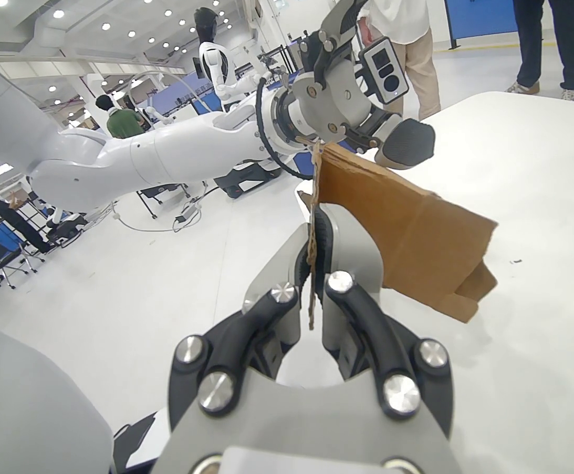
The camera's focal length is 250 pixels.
How far into the scene is the point at (547, 70), counting from the camera, in meters?
roughly 1.85 m

Estimate the real-world distance between the point at (124, 62) and the point at (51, 24). Measure in meters.
roughly 1.44 m

Taking the point at (353, 454) as the reference, how far behind it is the point at (51, 24) in depth, in meters?
roughly 4.18 m

Please report the distance between the lens and the point at (513, 253). Measure in meters.
roughly 0.28 m

what is distance of the point at (124, 62) to the camera
Measure in meters.
roughly 5.41 m

